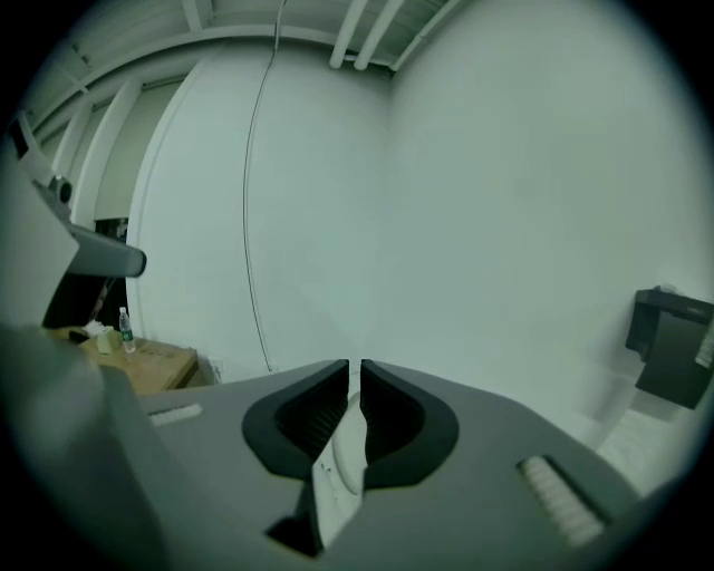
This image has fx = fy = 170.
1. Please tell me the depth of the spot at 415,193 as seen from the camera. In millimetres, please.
roughly 709 millimetres
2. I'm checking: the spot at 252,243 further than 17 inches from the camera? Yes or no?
yes
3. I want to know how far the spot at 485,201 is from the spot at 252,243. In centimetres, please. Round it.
roughly 99 centimetres
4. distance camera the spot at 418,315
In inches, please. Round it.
roughly 26 inches
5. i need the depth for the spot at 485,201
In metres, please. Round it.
roughly 0.40 metres
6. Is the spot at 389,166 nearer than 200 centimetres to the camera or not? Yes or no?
yes
